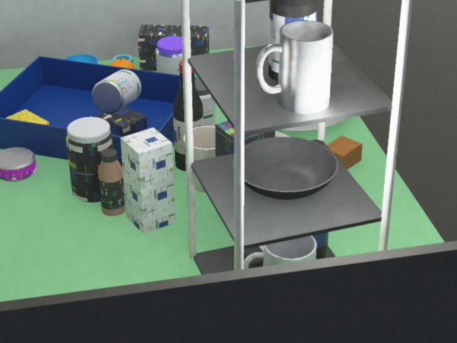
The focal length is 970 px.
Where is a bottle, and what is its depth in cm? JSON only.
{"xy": [111, 184], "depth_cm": 181.6}
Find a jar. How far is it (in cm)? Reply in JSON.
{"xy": [87, 155], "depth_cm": 183.1}
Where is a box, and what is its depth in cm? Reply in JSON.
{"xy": [148, 179], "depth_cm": 175.1}
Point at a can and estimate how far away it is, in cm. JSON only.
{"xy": [16, 163], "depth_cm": 195.1}
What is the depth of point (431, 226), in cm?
182.0
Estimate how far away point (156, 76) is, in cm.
221.2
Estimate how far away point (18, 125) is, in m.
2.023
